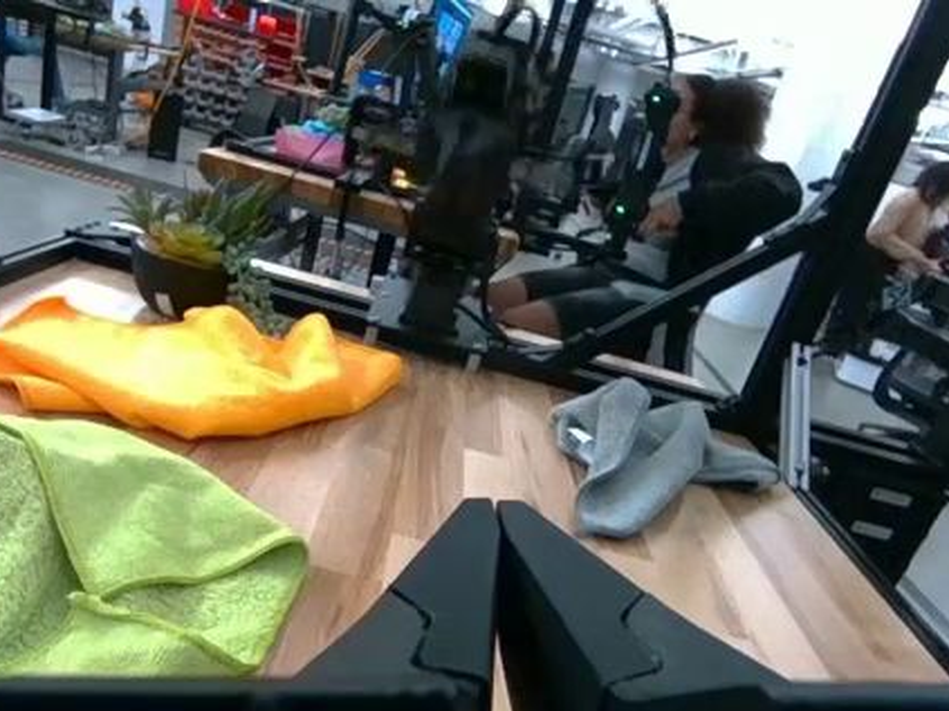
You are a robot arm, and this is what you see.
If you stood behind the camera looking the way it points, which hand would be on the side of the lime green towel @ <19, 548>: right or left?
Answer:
left
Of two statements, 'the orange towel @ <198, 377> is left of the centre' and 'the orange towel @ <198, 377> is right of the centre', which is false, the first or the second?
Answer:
the second
